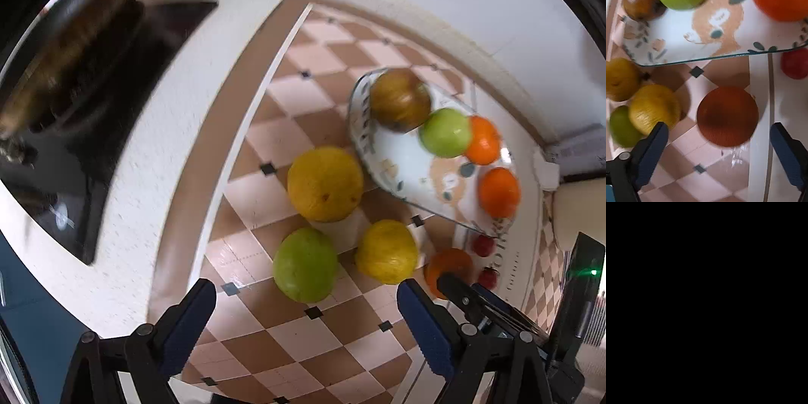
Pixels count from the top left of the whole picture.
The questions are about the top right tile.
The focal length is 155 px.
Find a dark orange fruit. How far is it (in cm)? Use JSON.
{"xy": [727, 115], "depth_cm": 11.2}
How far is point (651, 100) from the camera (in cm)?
14.3
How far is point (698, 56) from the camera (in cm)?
15.0
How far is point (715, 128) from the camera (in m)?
0.114
